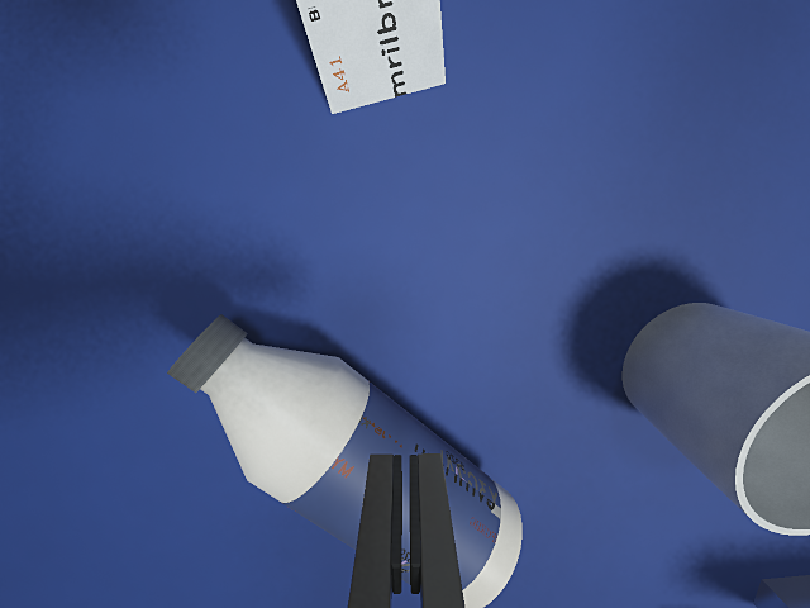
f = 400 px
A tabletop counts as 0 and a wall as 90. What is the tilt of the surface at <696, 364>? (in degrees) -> 87
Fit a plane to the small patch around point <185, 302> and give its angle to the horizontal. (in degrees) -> 0
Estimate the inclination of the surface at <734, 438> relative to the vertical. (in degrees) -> 1
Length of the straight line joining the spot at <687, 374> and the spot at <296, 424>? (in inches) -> 6.5
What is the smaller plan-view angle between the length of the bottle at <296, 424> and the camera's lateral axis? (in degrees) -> 43
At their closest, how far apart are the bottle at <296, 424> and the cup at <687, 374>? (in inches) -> 3.1
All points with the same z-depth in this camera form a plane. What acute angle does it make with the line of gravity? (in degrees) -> 72
